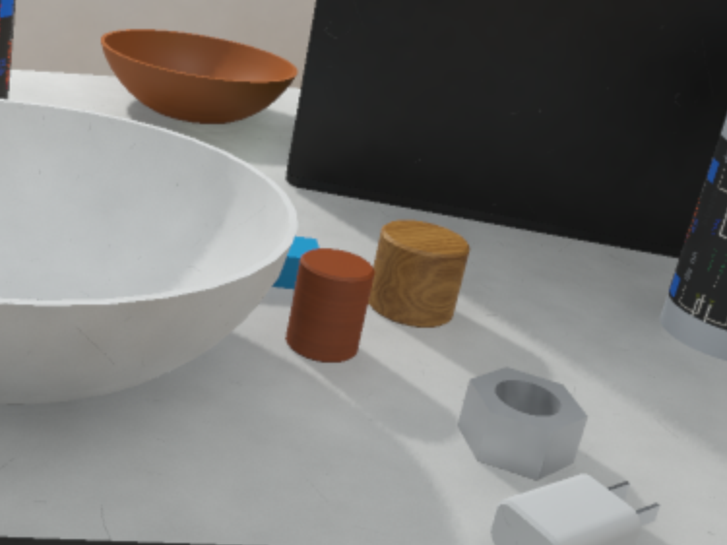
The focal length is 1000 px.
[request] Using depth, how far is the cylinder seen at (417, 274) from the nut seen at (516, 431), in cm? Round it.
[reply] Roughly 11 centimetres
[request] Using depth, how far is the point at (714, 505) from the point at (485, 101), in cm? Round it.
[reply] Roughly 26 centimetres
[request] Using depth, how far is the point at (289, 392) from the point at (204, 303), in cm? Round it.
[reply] Roughly 9 centimetres
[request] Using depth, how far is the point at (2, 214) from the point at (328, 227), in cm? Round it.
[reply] Roughly 18 centimetres
